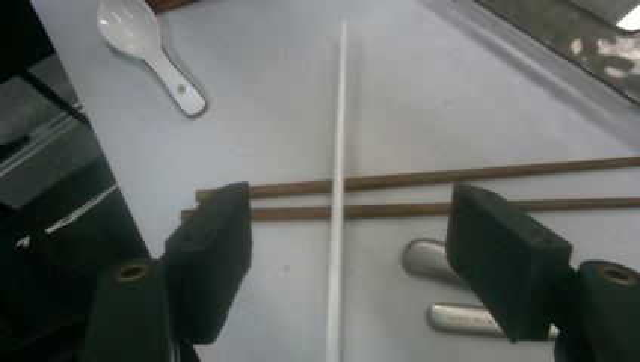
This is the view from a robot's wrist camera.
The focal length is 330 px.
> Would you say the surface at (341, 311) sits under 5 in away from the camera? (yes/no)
No.
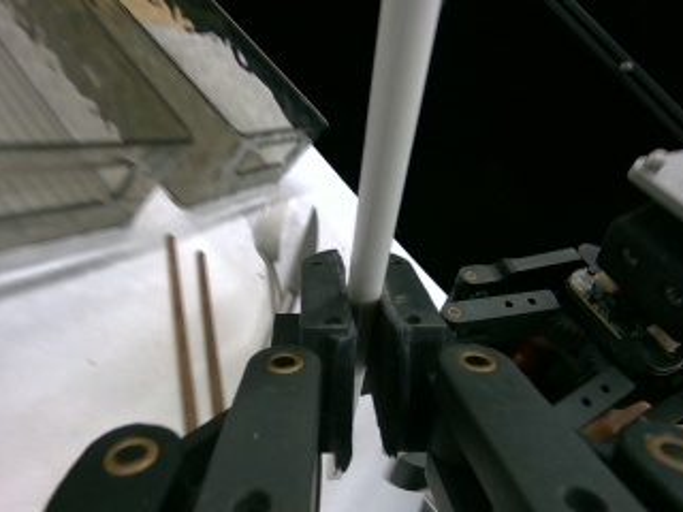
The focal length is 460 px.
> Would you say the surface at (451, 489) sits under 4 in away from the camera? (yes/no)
Yes.
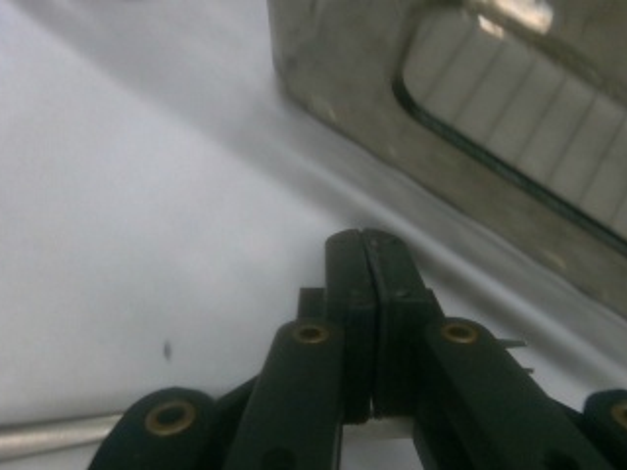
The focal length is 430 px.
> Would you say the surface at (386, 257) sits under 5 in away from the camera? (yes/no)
Yes.
